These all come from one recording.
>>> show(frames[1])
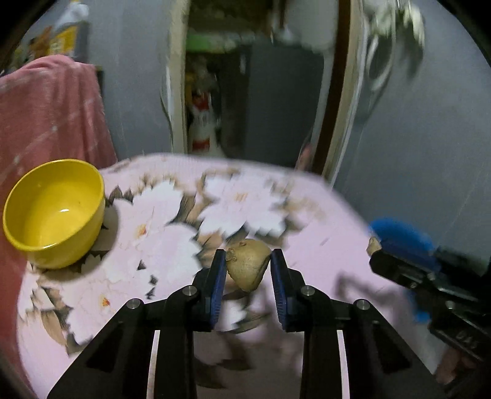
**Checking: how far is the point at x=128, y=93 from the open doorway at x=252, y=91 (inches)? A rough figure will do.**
25 inches

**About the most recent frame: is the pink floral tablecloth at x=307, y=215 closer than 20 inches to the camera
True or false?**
true

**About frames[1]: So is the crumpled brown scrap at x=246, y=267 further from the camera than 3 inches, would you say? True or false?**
true

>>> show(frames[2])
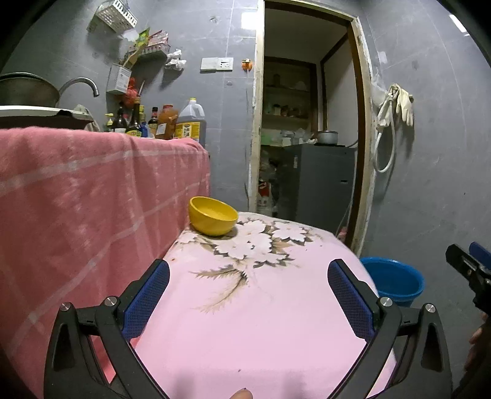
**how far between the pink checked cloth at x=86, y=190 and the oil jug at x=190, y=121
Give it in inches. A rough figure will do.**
27 inches

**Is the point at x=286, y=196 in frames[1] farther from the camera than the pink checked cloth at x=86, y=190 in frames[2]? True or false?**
true

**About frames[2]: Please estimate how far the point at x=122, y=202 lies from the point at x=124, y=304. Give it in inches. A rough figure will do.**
8 inches

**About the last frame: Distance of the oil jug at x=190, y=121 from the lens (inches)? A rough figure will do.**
29 inches

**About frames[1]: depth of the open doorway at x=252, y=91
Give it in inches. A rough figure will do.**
33 inches

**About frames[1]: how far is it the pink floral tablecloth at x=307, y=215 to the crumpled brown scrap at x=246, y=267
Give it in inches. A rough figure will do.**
6 inches

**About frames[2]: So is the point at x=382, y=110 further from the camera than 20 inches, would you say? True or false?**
true

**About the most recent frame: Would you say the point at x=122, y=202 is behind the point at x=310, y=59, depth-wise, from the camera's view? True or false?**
false

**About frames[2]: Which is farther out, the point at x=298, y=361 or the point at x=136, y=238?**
the point at x=136, y=238

